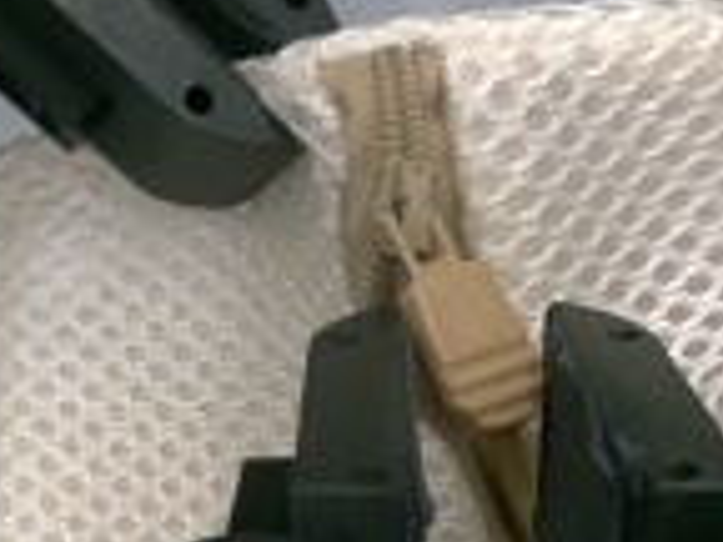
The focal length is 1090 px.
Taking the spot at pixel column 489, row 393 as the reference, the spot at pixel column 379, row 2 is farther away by 4 inches.
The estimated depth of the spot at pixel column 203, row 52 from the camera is 5 inches.
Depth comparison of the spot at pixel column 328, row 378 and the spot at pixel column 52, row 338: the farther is the spot at pixel column 52, row 338.
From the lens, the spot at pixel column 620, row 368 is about 3 inches away.
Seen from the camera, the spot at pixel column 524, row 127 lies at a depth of 4 inches.
